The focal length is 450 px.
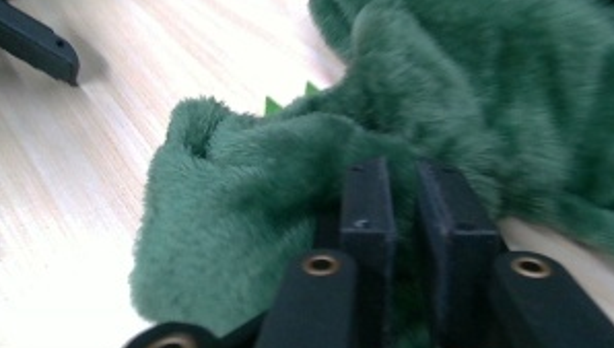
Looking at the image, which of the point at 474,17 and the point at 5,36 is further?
the point at 5,36

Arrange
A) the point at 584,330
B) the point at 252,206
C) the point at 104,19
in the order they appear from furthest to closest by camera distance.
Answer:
1. the point at 104,19
2. the point at 252,206
3. the point at 584,330

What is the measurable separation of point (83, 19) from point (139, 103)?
0.08m

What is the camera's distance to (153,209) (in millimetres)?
96

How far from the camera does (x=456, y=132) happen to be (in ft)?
0.41

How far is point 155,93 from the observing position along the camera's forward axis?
0.21 metres

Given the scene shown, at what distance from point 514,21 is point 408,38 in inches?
1.32

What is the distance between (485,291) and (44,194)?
0.18 meters

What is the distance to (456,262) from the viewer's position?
70 millimetres

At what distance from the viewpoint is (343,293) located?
62mm

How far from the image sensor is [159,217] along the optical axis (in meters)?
0.09

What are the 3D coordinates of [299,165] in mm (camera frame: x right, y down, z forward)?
(-1, -2, 89)

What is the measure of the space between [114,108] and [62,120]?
0.02 meters

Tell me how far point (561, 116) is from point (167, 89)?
0.534 feet

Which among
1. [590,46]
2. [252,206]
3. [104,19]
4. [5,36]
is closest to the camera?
[252,206]

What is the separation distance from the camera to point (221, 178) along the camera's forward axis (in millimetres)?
88

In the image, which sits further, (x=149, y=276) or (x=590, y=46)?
(x=590, y=46)

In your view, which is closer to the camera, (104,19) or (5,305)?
(5,305)

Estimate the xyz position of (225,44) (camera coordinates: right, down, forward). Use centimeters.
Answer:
(-3.8, -6.2, 21.8)

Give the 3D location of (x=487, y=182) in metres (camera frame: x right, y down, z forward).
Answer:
(0.053, 0.002, 0.127)

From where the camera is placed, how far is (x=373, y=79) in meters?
0.13

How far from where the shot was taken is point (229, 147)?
9.2 cm

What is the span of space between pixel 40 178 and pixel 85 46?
7.8cm
